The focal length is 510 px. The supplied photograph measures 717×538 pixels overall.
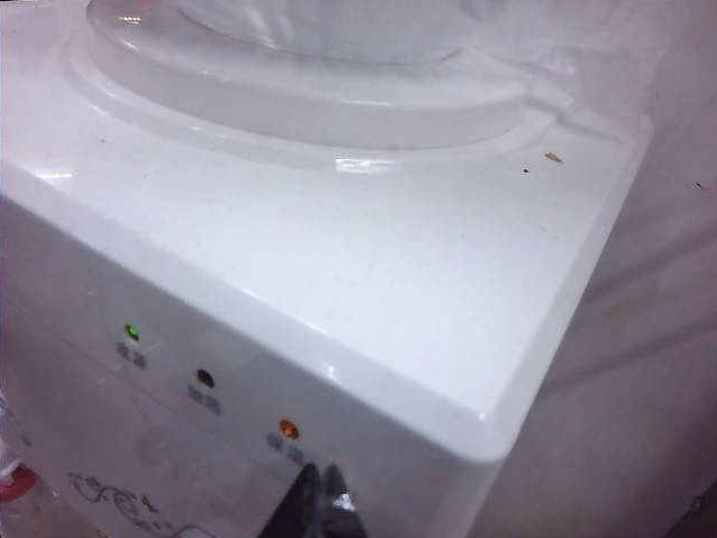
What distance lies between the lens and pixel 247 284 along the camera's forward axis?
0.375 feet

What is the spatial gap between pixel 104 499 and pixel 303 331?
0.446ft

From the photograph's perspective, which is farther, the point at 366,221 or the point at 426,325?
the point at 366,221

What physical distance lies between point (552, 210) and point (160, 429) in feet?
0.436

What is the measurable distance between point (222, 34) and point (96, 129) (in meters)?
0.058

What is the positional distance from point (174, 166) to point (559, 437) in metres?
0.415

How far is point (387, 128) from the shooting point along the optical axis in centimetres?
17.2

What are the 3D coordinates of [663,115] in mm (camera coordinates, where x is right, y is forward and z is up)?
(183, 307, 92)

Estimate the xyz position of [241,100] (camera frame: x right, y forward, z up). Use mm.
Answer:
(-38, 166, 54)

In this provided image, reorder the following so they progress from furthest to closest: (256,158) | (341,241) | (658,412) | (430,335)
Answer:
(658,412) → (256,158) → (341,241) → (430,335)

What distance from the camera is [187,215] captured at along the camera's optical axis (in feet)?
0.432

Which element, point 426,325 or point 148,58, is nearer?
point 426,325

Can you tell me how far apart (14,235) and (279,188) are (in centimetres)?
7.1

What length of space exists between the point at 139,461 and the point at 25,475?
0.145 meters

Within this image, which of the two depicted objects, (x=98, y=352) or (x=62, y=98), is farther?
(x=62, y=98)

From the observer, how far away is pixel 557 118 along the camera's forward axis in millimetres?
236

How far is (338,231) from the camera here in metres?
0.135

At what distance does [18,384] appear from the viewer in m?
0.187

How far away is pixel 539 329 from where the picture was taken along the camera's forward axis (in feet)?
0.376

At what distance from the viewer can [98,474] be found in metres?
0.182

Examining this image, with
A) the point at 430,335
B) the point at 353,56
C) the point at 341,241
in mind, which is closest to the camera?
the point at 430,335

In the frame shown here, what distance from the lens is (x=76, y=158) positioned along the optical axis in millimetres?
146

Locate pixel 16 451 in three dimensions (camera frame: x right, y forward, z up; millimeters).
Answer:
(-150, 226, -80)
